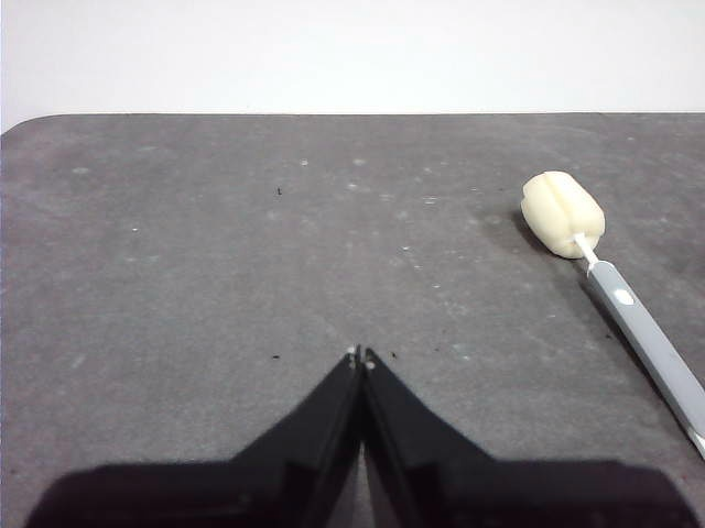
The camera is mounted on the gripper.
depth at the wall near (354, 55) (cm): 70.8
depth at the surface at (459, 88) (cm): 75.3
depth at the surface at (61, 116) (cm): 69.6
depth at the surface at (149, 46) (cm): 66.9
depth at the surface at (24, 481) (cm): 23.1
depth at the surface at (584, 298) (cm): 37.0
